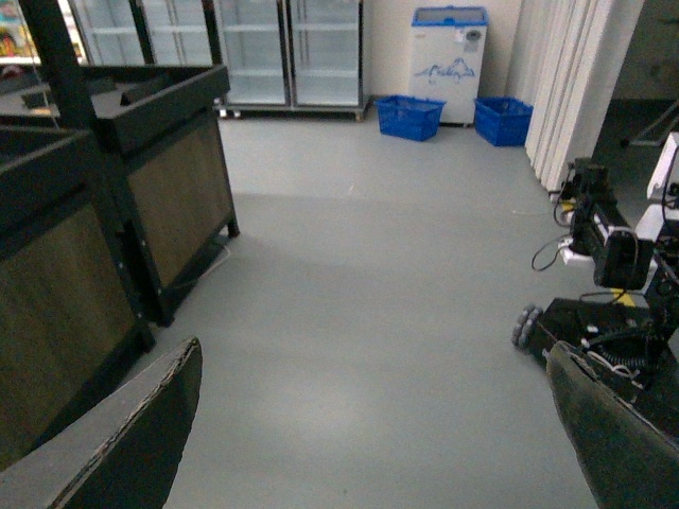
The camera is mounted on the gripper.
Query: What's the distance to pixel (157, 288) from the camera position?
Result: 50.1 inches
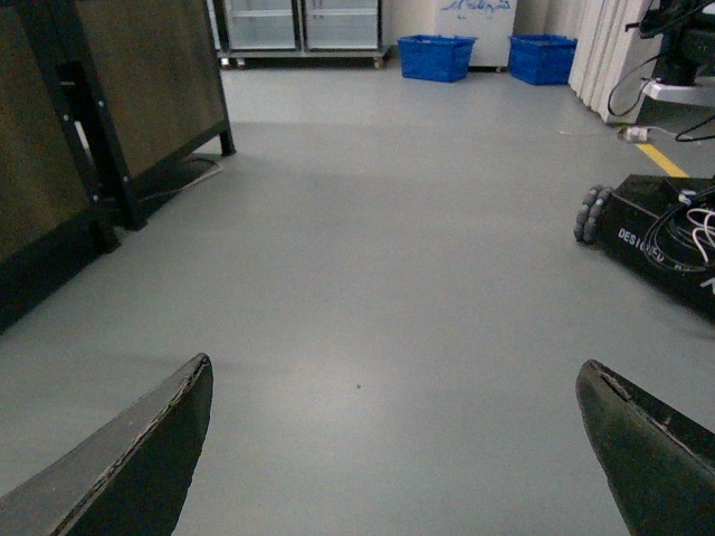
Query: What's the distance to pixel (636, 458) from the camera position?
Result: 3.2 inches
